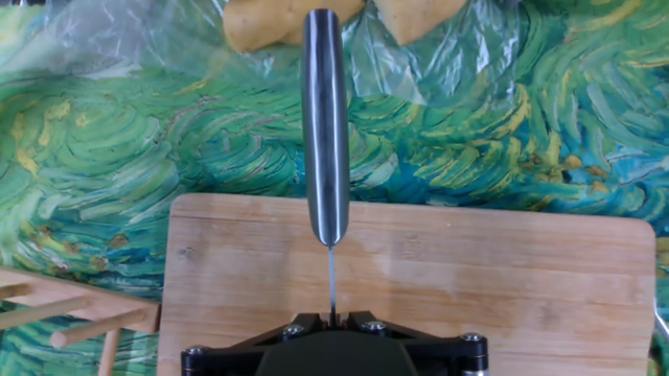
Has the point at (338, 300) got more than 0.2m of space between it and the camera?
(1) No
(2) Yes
2
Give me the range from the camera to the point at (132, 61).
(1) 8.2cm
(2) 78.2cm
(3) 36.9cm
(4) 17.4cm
3
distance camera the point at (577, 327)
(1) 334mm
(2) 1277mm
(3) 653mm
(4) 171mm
1
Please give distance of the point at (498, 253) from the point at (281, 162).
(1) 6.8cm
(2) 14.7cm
2
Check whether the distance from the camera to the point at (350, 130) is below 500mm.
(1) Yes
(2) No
1
